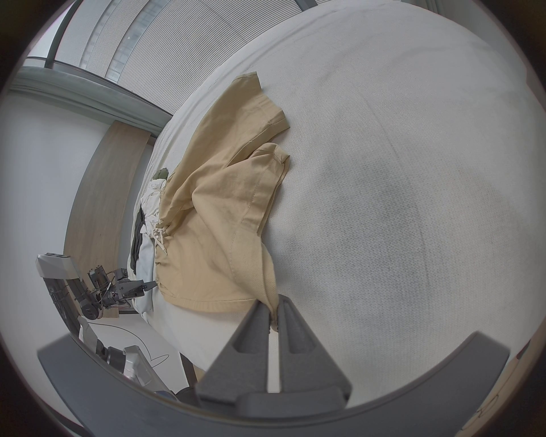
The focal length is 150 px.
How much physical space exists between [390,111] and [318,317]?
21.9 centimetres

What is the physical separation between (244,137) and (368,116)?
0.502ft

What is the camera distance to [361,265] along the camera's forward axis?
0.11 meters

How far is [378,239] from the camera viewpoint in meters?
0.10

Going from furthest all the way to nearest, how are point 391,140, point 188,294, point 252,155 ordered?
1. point 188,294
2. point 252,155
3. point 391,140

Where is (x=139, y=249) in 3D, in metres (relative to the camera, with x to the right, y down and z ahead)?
(-0.535, 0.123, 0.458)

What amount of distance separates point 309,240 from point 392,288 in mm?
83

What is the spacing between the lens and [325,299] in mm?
117

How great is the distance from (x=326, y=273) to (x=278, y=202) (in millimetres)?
88

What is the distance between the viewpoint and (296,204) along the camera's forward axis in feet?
0.49

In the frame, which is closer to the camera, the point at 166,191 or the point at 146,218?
the point at 166,191

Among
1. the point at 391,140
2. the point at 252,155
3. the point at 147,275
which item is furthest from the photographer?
the point at 147,275

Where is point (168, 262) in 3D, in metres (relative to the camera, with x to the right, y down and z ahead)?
(-0.253, 0.106, 0.304)

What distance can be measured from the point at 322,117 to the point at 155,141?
5.236 feet

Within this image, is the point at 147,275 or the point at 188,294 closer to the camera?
the point at 188,294

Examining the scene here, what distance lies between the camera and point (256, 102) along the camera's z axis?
232mm

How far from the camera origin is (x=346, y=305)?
0.350ft

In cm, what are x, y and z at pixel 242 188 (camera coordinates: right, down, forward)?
(-3.2, -3.2, 15.1)

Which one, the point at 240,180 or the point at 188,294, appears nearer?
the point at 240,180

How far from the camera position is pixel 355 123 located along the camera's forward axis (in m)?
0.13

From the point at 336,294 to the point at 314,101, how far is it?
0.763ft

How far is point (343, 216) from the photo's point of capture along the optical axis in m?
0.12

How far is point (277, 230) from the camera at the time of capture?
0.16 meters
